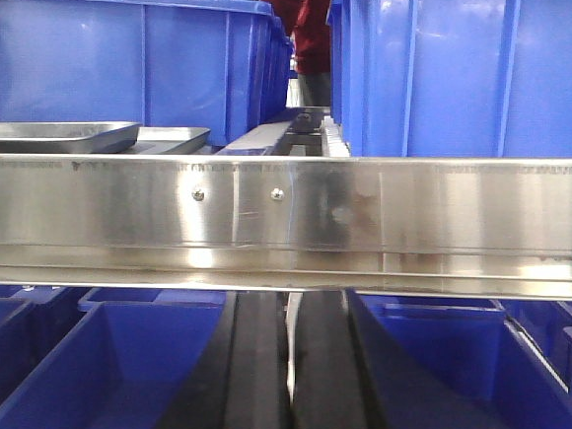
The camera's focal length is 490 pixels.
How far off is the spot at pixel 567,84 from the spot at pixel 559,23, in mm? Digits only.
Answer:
44
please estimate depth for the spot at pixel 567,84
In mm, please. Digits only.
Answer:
346
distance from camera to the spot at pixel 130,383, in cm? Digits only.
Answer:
93.9
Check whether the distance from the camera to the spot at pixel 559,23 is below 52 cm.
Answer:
yes
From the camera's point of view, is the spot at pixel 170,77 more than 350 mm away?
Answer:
yes
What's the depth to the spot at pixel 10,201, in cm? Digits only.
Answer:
35.0
